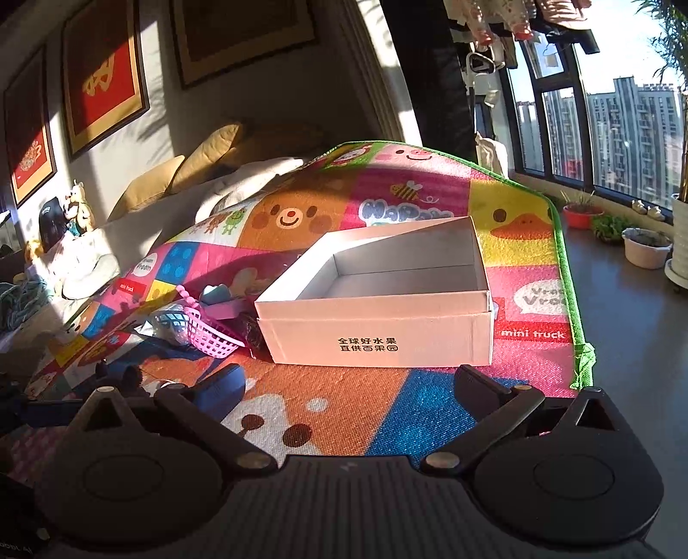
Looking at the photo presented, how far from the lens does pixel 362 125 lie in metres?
1.116

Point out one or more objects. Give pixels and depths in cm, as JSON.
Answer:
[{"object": "empty pink box", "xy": [378, 327], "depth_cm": 24.5}]

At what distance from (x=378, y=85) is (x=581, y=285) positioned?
51.11 inches

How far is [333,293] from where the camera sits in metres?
0.415

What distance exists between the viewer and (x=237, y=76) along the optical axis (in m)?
1.163

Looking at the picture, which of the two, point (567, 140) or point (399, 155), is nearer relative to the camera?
point (399, 155)

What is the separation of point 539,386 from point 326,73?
139.4cm

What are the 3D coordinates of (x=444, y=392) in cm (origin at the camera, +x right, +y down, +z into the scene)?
(7.2, 7.6, 22.3)

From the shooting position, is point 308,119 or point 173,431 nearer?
point 173,431

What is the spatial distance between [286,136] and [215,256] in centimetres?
71.1

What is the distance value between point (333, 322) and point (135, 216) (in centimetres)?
142.8

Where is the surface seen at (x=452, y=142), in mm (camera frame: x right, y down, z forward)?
(369, -527, 1017)

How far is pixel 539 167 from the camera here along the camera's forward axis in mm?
2856

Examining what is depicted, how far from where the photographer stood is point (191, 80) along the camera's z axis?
114.7 cm

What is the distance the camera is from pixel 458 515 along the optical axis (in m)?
0.038

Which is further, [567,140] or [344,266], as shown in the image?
[567,140]

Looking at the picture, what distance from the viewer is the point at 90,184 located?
136.5cm

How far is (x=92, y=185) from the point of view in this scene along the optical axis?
1.367m
